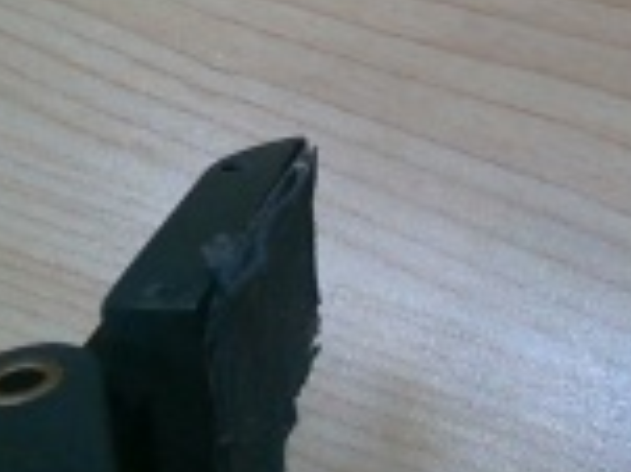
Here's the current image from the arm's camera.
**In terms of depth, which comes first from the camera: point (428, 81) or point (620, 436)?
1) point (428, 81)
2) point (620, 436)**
2

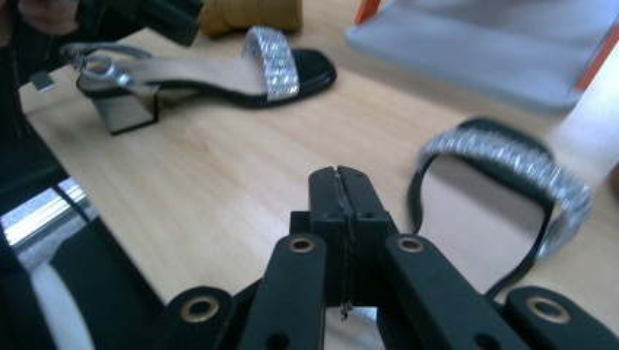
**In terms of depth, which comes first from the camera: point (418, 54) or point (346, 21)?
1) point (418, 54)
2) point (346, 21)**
1

